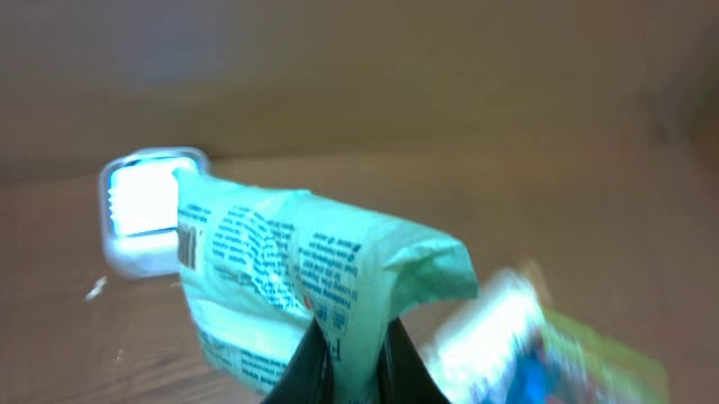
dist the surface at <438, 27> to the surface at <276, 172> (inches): 10.7
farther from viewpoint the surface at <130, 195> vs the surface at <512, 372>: surface at <130, 195>
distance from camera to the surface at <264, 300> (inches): 4.1
